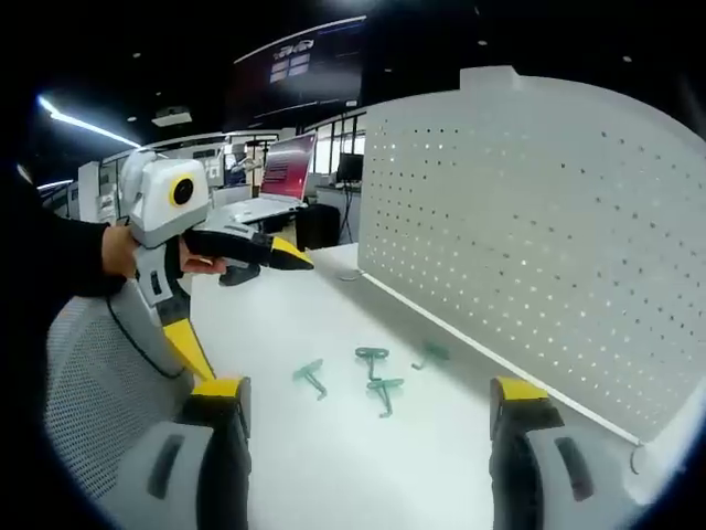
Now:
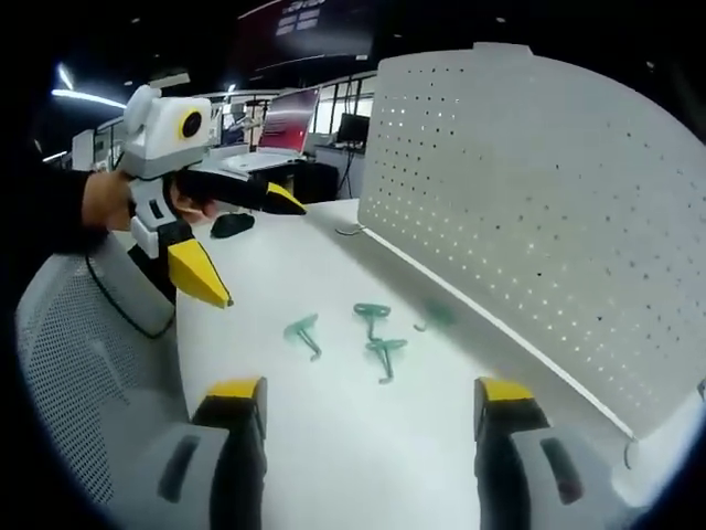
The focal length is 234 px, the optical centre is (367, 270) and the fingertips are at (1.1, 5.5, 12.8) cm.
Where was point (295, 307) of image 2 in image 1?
[301, 353]
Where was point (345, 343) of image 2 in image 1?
[348, 384]
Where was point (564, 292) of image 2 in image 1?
[552, 320]
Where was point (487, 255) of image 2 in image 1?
[478, 294]
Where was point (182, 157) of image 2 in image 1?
[181, 222]
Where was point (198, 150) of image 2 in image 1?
[196, 212]
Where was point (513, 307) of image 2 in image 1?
[506, 339]
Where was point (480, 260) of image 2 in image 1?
[472, 299]
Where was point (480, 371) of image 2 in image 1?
[476, 400]
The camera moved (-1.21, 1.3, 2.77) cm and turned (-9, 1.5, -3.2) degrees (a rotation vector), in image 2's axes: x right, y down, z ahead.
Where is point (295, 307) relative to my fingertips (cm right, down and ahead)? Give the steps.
Same point in image 1: (301, 353)
Lens distortion: small
Corrected for the turn = (301, 353) rotated by (9, -1.5, 3.2) degrees = (294, 310)
Disparity in y = 310 - 307 = 3 px, too small to triangulate
Estimated depth ≈ 28.2 cm
Right of the camera ≈ -9.0 cm
Down from the camera ≈ 4.6 cm
From the fingertips = (right, down, depth) - fingertips = (-9.0, 4.6, 28.2) - (1.1, 5.5, 12.8) = (-10.1, -0.9, 15.4) cm
Between the fingers? no
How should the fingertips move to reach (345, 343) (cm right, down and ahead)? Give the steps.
Same point in image 1: (348, 384)
Lens distortion: small
Corrected for the turn = (348, 384) rotated by (9, -1.5, 3.2) degrees = (338, 340)
Disparity in x = 338 - 345 = -7 px, too small to triangulate
Estimated depth ≈ 24.6 cm
Right of the camera ≈ -2.4 cm
Down from the camera ≈ 8.0 cm
From the fingertips = (right, down, depth) - fingertips = (-2.4, 8.0, 24.6) - (1.1, 5.5, 12.8) = (-3.5, 2.5, 11.8) cm
Between the fingers? no
